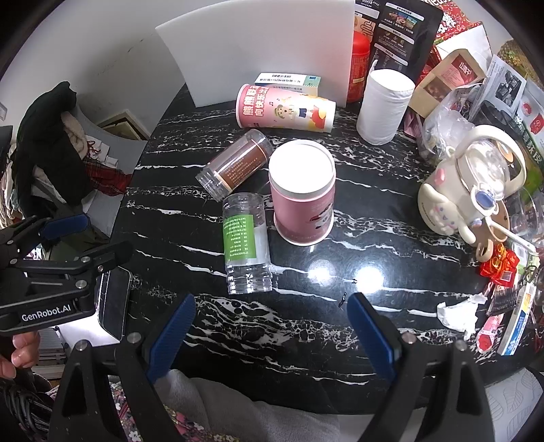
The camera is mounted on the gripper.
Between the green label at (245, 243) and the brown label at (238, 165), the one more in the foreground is the green label.
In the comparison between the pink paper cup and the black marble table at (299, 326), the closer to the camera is the pink paper cup.
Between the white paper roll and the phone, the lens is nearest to the white paper roll.
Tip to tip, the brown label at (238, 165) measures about 7.4 cm.
